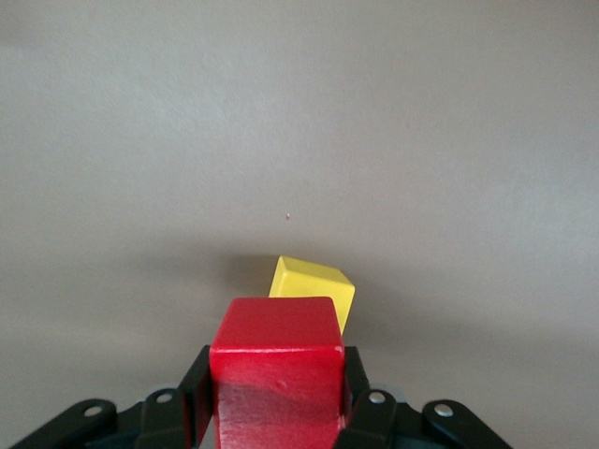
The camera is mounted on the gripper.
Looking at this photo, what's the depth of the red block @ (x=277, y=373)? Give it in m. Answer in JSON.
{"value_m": 0.132}
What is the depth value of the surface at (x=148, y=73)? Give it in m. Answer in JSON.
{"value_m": 0.249}
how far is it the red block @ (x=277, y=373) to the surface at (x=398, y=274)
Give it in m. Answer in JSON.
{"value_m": 0.182}
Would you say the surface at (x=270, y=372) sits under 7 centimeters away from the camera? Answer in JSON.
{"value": false}
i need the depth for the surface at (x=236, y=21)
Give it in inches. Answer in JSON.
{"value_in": 9.9}
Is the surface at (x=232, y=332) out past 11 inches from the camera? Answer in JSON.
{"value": false}
